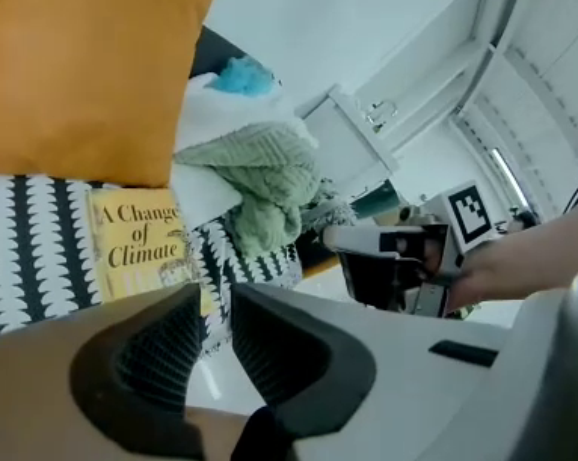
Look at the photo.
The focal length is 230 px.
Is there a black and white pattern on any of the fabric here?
Yes, there is.
Is it the case that the spot at (162, 277) is closer to the camera than the spot at (289, 208)? Yes or no?
yes
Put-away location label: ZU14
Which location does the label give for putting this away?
The label gives the location as ZU14.
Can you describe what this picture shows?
A gripper's dark jaws are in front of a yellow book on black and white patterned fabric, with an orange object, a green fluffy cloth and a hand holding another device with a square marker nearby.
Next, the distance between the spot at (35, 86) and the spot at (234, 133). Round it.
0.34 m
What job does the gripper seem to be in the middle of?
It seems to be reaching toward the things on the patterned fabric, perhaps to pick one up or tidy them.
Do you think the spot at (234, 133) or the book @ (139, 240) is closer to the camera?
the book @ (139, 240)
The book @ (139, 240) from the spot at (289, 208), distance? Round it.
0.33 m
